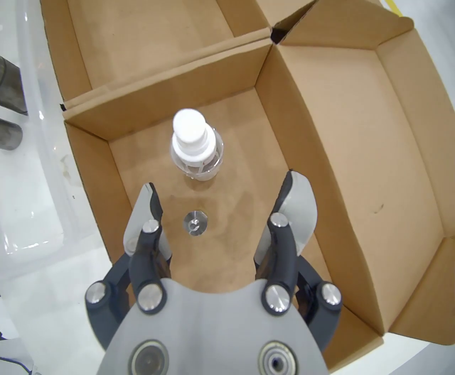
Let's figure out how wide the small metal disc is.

about 29 mm

